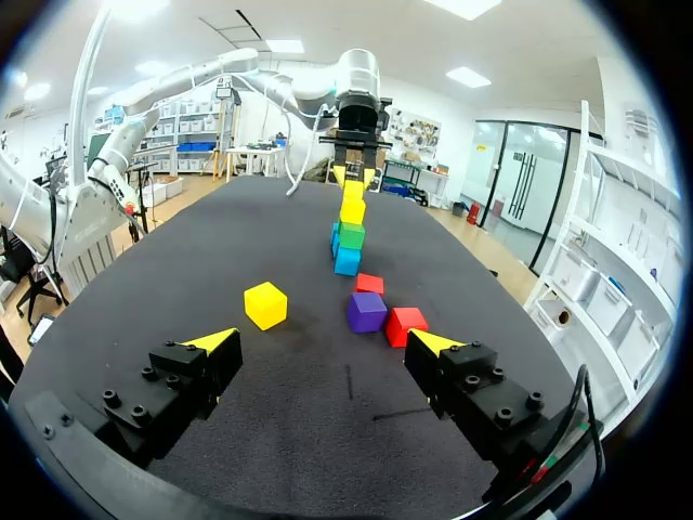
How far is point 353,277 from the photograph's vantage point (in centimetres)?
31.2

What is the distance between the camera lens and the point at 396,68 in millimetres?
3180

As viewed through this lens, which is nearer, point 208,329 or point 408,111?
point 208,329

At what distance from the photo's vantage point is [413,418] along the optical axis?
5.48 inches

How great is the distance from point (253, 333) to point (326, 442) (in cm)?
12.0

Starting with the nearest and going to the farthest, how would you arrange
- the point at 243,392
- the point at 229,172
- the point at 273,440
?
the point at 273,440
the point at 243,392
the point at 229,172

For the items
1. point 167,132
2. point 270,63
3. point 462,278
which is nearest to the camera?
point 462,278

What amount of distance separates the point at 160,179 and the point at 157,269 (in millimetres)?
3846

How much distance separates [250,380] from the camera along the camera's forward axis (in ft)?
0.50

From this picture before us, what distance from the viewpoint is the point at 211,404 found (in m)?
0.06

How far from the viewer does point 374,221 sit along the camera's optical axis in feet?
1.77

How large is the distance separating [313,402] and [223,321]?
11.8cm

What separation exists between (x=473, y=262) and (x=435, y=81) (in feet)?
15.44

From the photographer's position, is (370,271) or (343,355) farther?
(370,271)

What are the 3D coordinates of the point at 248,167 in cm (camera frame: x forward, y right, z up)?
(285.8, -113.8, 116.7)

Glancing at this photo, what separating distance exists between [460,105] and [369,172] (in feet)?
17.71

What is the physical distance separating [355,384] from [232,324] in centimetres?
12.8

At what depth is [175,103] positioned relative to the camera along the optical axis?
3339 mm

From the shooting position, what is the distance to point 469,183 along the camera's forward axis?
4.38 meters

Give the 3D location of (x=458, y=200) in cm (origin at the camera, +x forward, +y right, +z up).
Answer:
(472.9, 301.0, 121.2)

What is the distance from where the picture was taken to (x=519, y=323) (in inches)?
10.28

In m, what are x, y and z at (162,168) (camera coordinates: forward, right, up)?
(3.850, -3.766, 1.874)

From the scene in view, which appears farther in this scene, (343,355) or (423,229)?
(423,229)
